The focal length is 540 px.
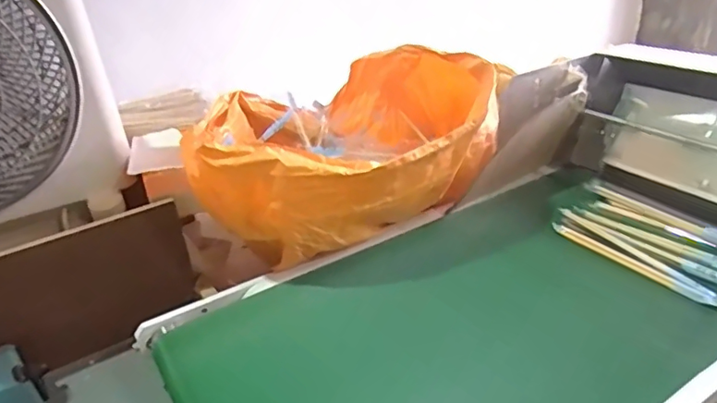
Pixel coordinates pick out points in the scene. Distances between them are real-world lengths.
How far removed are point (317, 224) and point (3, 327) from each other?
401 mm

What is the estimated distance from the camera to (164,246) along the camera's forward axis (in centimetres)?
72.8

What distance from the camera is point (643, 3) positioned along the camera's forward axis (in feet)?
5.681

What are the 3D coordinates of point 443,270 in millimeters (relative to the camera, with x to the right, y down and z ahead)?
(102, 83, 653)

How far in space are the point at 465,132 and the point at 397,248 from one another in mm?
178

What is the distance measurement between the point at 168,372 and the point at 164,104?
17.87 inches

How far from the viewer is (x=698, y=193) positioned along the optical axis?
2.309 ft

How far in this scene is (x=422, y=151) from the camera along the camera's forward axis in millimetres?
613

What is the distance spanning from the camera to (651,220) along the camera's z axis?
0.714m

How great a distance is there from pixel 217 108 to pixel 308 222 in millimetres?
242

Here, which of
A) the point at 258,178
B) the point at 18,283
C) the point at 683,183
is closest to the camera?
the point at 258,178

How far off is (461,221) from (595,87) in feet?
1.082

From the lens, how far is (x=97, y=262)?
0.690 metres

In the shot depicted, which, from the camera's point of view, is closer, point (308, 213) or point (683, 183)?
point (308, 213)

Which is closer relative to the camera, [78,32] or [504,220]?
[78,32]

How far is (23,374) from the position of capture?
0.628 meters

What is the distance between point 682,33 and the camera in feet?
5.418

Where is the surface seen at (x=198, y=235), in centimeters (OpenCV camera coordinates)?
(-23.6, 5.0, 79.9)

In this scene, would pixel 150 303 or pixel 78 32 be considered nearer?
pixel 78 32

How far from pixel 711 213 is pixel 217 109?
0.675 m

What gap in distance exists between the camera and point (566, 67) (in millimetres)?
861

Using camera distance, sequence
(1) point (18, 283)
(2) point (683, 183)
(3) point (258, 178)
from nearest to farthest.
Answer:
(3) point (258, 178) < (1) point (18, 283) < (2) point (683, 183)

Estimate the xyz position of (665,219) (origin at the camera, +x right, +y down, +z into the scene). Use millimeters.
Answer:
(402, 24, 708)
